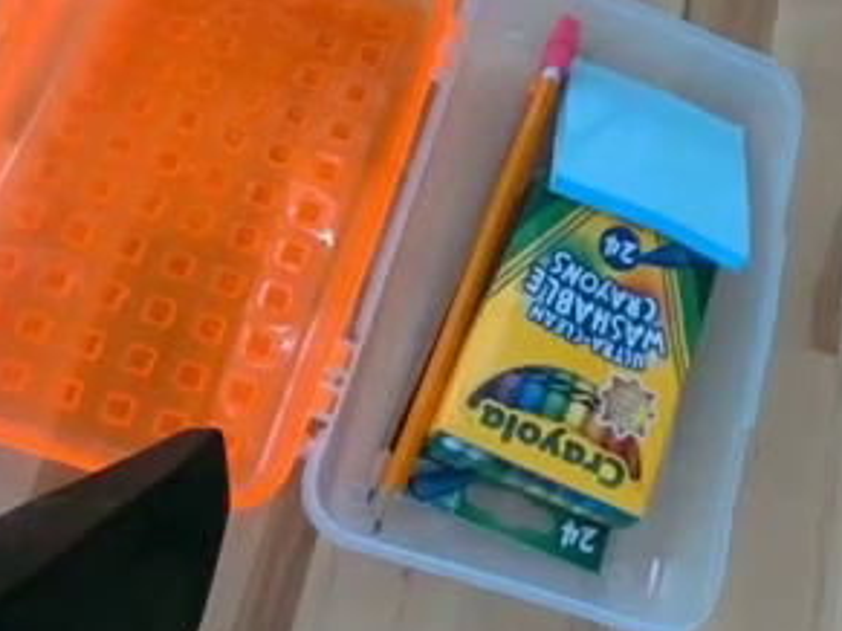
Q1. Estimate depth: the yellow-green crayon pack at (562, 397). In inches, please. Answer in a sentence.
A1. The camera is separated from the yellow-green crayon pack at (562, 397) by 11.8 in.

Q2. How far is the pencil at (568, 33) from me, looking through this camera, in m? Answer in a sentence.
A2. The estimated depth of the pencil at (568, 33) from the camera is 0.362 m.

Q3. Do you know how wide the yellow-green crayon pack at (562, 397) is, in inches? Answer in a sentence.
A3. The real-world width of the yellow-green crayon pack at (562, 397) is close to 2.9 in.

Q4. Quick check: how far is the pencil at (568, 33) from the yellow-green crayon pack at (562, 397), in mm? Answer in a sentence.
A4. The 3D distance between the pencil at (568, 33) and the yellow-green crayon pack at (562, 397) comes to 149 mm.

